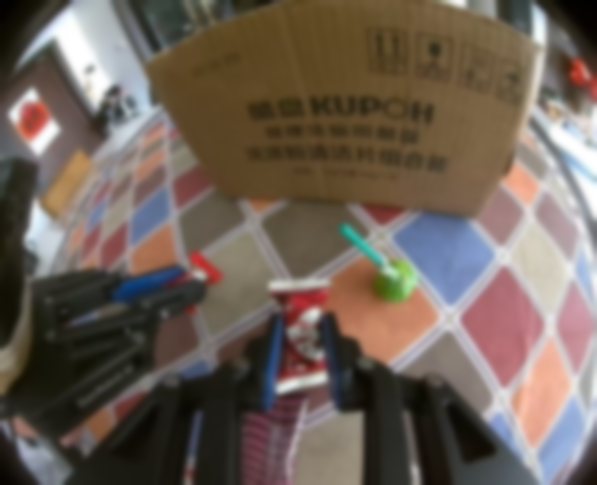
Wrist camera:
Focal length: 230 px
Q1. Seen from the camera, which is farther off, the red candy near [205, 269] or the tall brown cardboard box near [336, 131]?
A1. the red candy

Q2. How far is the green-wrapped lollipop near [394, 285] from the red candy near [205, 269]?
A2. 125 mm

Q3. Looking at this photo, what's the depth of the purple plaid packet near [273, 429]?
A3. 107 mm

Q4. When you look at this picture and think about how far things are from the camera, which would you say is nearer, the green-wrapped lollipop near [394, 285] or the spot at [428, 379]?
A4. the spot at [428, 379]

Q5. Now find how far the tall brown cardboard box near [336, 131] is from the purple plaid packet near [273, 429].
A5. 177 mm

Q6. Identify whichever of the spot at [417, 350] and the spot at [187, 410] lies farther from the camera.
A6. the spot at [417, 350]

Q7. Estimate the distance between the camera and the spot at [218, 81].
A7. 95 mm

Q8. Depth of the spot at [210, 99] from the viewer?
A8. 107 mm

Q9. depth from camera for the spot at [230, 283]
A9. 168 mm

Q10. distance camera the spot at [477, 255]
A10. 136 mm

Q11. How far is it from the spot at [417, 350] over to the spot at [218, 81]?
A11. 196 mm

